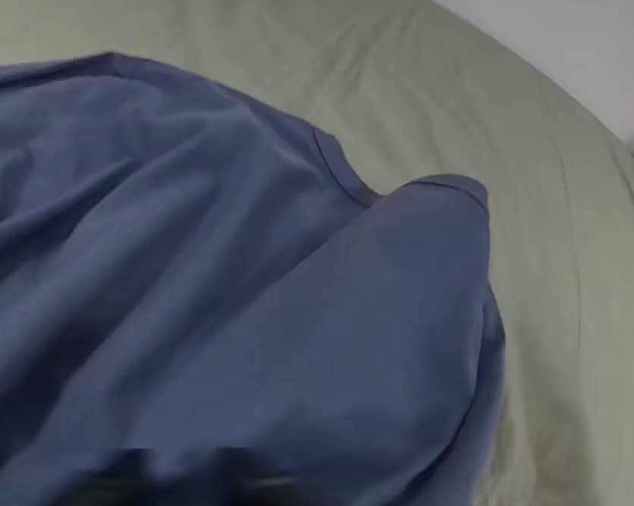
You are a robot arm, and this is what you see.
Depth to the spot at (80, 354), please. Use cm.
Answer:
13.0 centimeters
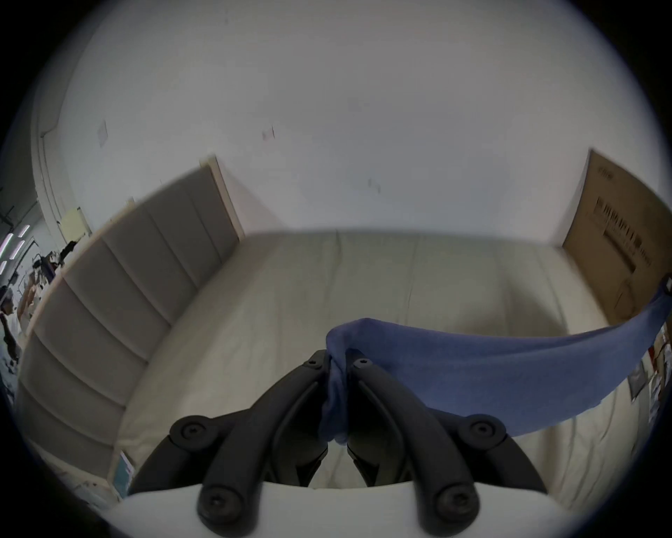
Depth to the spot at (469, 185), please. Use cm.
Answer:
52.0 centimeters
